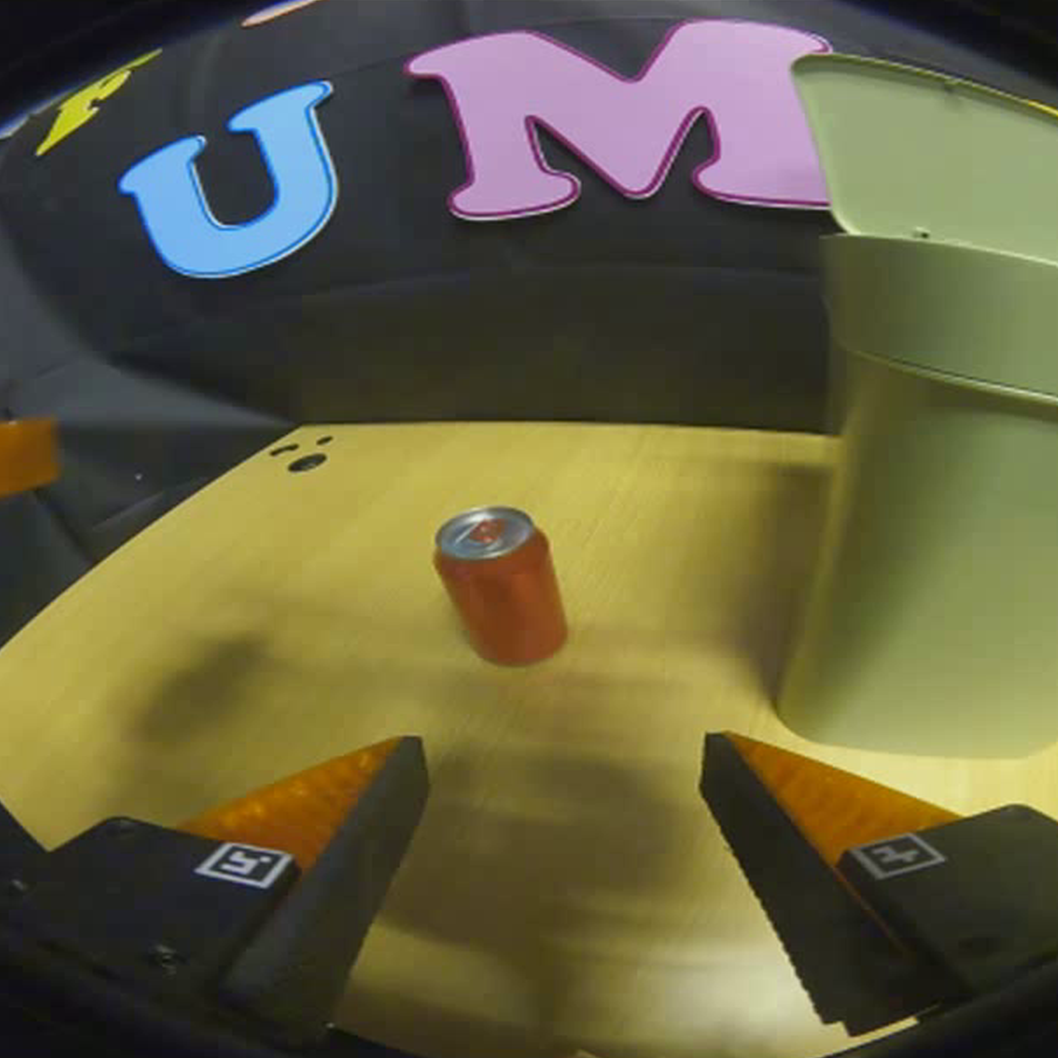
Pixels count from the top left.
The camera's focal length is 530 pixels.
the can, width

5.9 centimeters.

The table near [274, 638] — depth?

36.7 centimeters.

